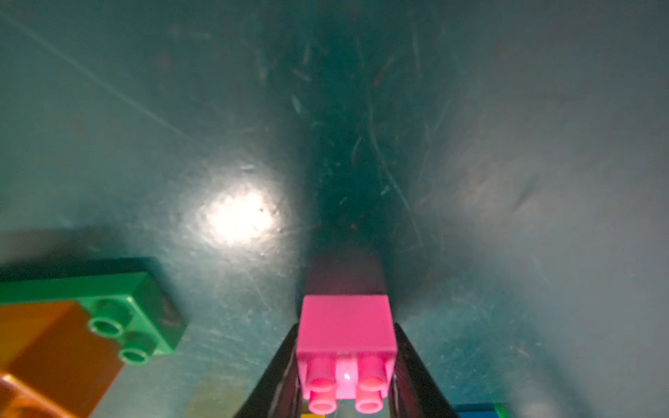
In camera coordinates, the pink brick at x=346, y=326 has a depth of 78 mm.
Seen from the camera, the spot at x=561, y=245 lies at a depth of 82 mm.
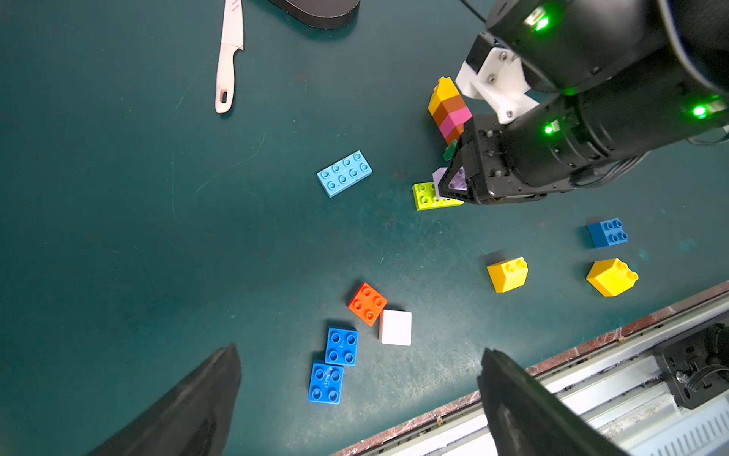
In camera coordinates, the tower at x=449, y=107 has a depth of 331 mm.
Seen from the camera, the spot at x=528, y=369 lies at a depth of 300 mm.
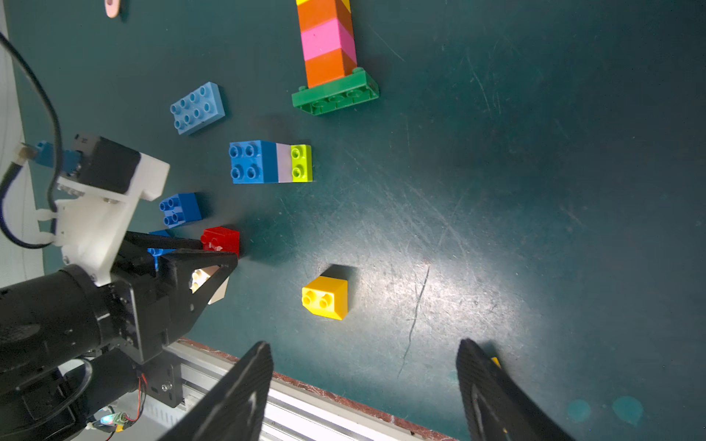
In camera coordinates, the light-blue long brick at x=198, y=107 has a depth of 264 mm.
Seen from the camera, the spot at x=424, y=43 lies at a depth of 190 mm.
